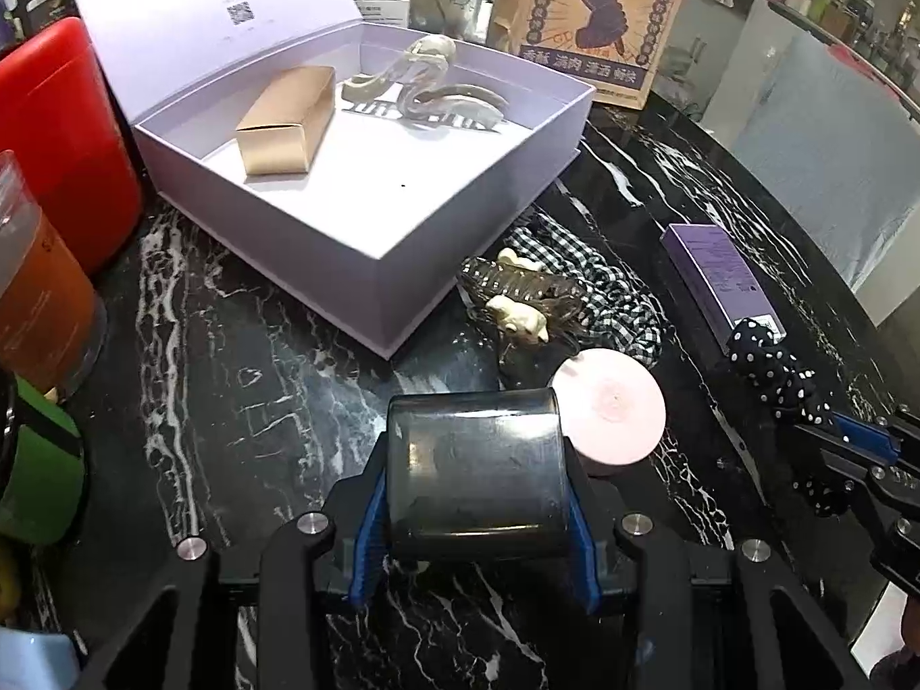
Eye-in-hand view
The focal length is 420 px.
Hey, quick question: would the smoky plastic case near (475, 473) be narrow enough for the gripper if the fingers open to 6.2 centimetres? yes
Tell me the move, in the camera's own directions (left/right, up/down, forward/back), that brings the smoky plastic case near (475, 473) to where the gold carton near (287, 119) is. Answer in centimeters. 10.9 left, 16.0 up, 11.0 forward
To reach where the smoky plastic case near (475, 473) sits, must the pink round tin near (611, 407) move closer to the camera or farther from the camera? closer
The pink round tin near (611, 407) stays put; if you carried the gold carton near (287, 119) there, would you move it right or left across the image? right
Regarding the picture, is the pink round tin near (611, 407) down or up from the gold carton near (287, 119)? down
